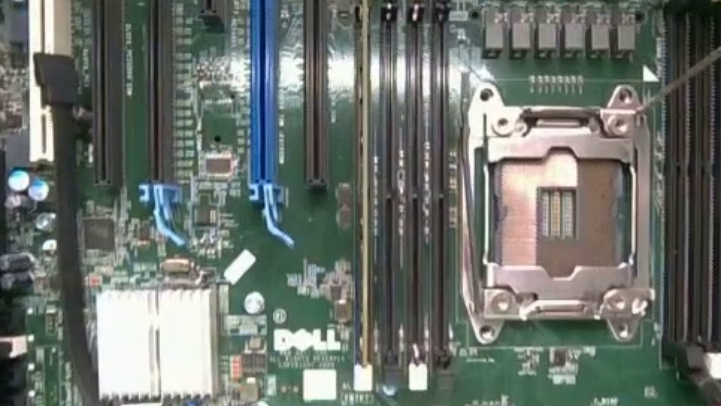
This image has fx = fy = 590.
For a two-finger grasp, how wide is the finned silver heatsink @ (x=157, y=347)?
Measured across, the finned silver heatsink @ (x=157, y=347) comes to 4.6 cm.
